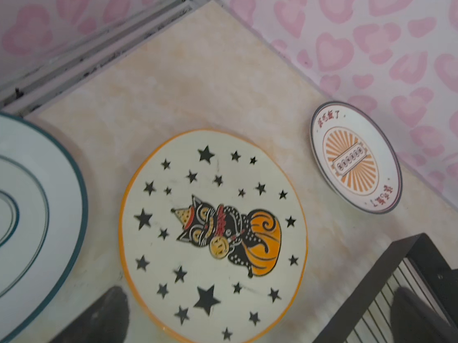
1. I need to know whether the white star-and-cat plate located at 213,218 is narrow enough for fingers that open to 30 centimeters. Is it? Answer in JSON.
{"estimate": true}
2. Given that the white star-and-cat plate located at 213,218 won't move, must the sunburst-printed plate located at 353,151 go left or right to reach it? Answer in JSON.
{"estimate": "left"}
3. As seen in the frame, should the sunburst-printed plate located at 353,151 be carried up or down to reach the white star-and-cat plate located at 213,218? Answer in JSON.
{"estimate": "down"}
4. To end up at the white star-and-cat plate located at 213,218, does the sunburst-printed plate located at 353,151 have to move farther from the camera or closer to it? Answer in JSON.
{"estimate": "closer"}
